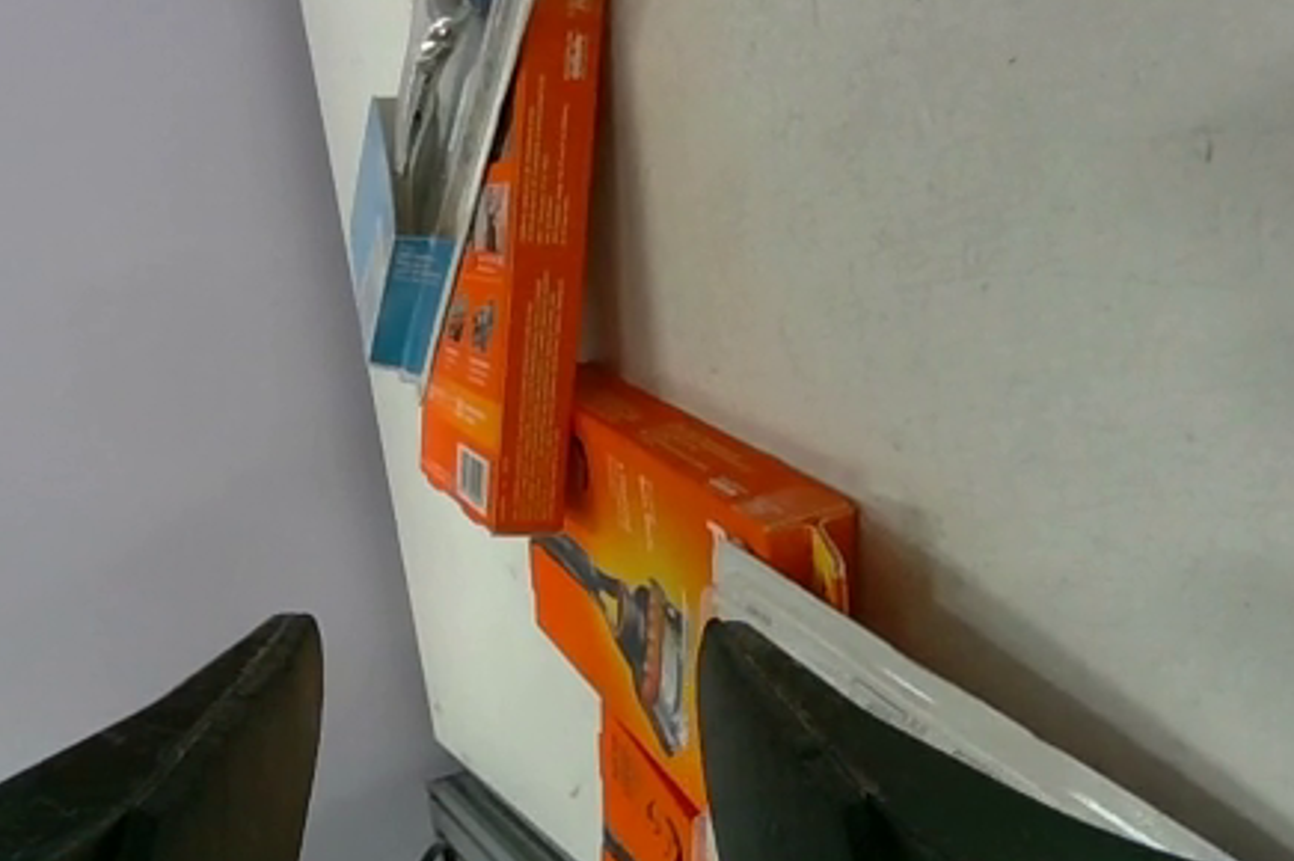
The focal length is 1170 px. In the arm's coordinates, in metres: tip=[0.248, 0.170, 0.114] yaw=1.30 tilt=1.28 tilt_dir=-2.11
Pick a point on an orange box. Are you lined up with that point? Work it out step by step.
Orange box: at (500, 396)
Where the gripper would land if it went straight down: (1191, 469)
Offset right in the image ~ -0.188 m
Offset up in the image ~ -0.088 m, after correcting for the viewing angle (in raw pixels, the point is above the landing spot)
Image right, in the arm's axes = (cos(yaw), sin(yaw)) = (cos(1.30), sin(1.30)) = (0.267, 0.964)
Image up, in the arm's axes = (-sin(yaw), cos(yaw)) = (-0.964, 0.267)
Move = offset right * image right + offset up * image up = -0.188 * (0.267, 0.964) + (-0.088) * (-0.964, 0.267) = (0.035, -0.205) m
New position = tip + move = (0.248, 0.170) + (0.035, -0.205) = (0.283, -0.035) m
Length of the move = sqrt(0.035**2 + (-0.205)**2) = 0.208 m
Lined up (within 0.02 m)? 0.208 >= 0.02, so no
